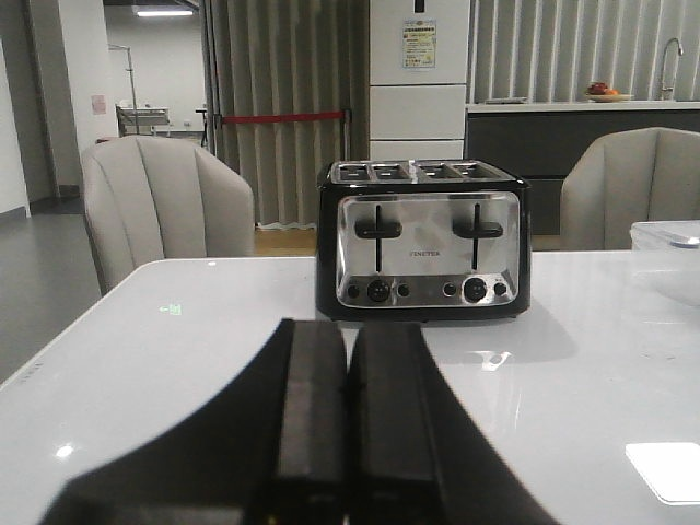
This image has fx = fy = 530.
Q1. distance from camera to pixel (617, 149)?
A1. Somewhere near 62.0 in.

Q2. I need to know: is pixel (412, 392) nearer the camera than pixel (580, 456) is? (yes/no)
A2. Yes

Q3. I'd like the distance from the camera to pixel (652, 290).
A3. Approximately 29.6 in.

